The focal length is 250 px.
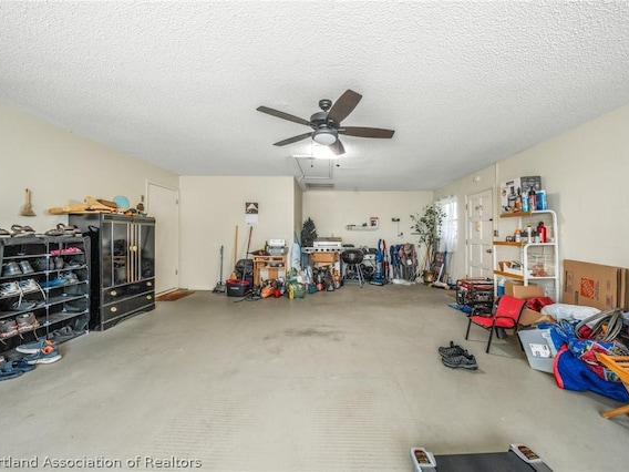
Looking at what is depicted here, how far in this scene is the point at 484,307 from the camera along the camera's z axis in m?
3.62

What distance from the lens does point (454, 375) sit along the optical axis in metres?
2.23

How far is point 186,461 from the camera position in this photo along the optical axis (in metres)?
1.44

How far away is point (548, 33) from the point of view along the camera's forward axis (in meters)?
1.58

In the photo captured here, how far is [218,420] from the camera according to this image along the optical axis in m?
1.73

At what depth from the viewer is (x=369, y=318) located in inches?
149

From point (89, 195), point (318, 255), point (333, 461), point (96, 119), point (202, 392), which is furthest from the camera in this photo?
point (318, 255)

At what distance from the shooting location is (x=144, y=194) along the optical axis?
472 cm

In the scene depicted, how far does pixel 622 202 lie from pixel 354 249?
14.4 ft

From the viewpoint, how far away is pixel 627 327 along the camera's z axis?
1930mm

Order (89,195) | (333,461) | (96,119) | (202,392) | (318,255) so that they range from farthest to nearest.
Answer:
(318,255) > (89,195) > (96,119) > (202,392) > (333,461)

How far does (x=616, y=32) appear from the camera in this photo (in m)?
1.56

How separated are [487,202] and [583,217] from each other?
1.91 meters

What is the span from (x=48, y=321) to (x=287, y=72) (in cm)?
369

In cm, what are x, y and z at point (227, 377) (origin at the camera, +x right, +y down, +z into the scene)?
(-77, 126, 224)

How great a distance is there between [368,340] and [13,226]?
3.99m

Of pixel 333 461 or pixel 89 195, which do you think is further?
pixel 89 195

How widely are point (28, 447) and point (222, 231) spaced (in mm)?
4443

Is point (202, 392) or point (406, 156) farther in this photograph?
point (406, 156)

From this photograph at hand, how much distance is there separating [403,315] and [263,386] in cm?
260

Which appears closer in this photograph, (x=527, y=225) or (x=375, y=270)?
(x=527, y=225)

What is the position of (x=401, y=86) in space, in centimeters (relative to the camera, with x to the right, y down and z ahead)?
(78, -133, 221)

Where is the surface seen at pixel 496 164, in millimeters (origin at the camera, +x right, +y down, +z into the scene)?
(3350, -1309, 4482)
